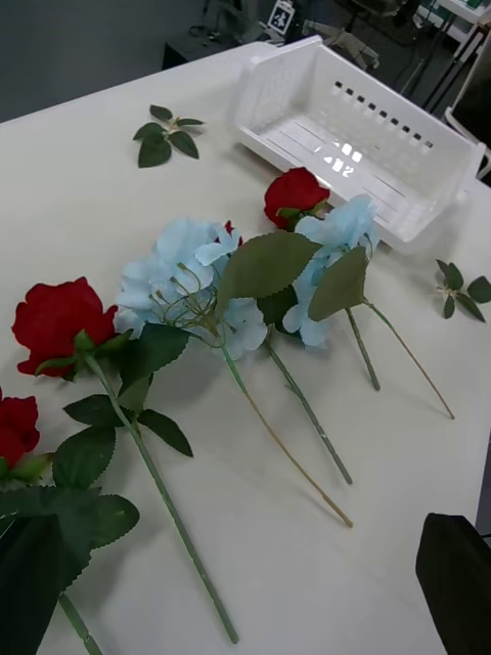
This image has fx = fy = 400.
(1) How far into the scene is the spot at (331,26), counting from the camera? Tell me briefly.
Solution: 3268 mm from the camera.
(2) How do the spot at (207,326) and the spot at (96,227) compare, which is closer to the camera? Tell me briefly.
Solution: The spot at (207,326) is closer to the camera.
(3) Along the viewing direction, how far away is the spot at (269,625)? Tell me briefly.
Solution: Its depth is about 304 mm.
